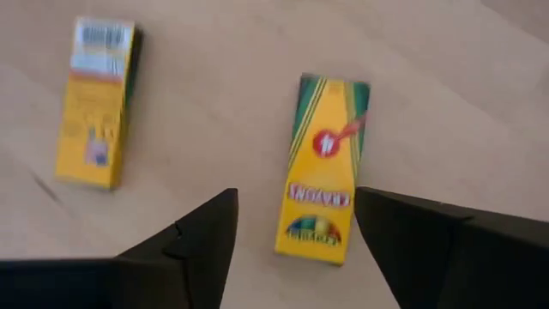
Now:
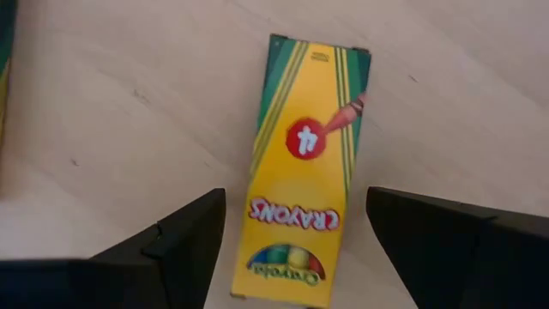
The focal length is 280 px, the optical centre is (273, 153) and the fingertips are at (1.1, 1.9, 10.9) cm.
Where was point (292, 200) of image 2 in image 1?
[317, 185]
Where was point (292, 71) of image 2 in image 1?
[316, 98]
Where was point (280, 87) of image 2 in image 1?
[307, 109]
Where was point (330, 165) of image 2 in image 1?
[343, 161]
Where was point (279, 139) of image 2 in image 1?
[307, 144]
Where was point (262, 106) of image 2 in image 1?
[295, 123]
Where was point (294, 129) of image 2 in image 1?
[318, 137]
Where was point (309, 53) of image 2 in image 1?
[330, 86]
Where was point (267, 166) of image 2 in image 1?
[299, 162]
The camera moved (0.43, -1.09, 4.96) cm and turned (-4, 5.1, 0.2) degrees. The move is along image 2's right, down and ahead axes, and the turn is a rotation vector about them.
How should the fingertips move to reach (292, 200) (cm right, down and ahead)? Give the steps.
In image 1: (317, 185)
Lens distortion: small
Corrected for the turn = (317, 185) rotated by (4, -5.1, -0.2) degrees = (292, 165)
Parallax in y = 165 - 200 = -35 px
Pixels from centre = 165 - 153 = 12 px
Depth = (focal length × move down - pixels from centre × move ahead) / parallax = (280 × (-1.09) - 12 × 4.96) / (-35) = (-305.2 - 59.52) / (-35) = -364.72 / (-35) = 10.4 cm
Right of the camera = (x - centre x) × depth / focal length = (292 - 273) × 10.4 / 280 = 0.7 cm
Down from the camera = (y - centre y) × depth / focal length = (200 - 153) × 10.4 / 280 = 1.7 cm
From the fingertips = (right, down, depth) - fingertips = (0.7, 1.7, 10.4) - (1.1, 1.9, 10.9) = (-0.4, -0.2, -0.5) cm
Would the fingertips close on that exact spot? yes
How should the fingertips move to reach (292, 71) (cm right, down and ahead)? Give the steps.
In image 1: (316, 98)
Lens distortion: small
Corrected for the turn = (316, 98) rotated by (4, -5.1, -0.2) degrees = (291, 78)
Parallax in y = 78 - 71 = 7 px, too small to triangulate
Depth by eye ≈ 9.8 cm
Right of the camera = (x - centre x) × depth / focal length = (292 - 273) × 9.8 / 280 = 0.7 cm
Down from the camera = (y - centre y) × depth / focal length = (71 - 153) × 9.8 / 280 = -2.9 cm
From the fingertips = (right, down, depth) - fingertips = (0.7, -2.9, 9.8) - (1.1, 1.9, 10.9) = (-0.4, -4.8, -1.1) cm
Would the fingertips close on that exact spot? no
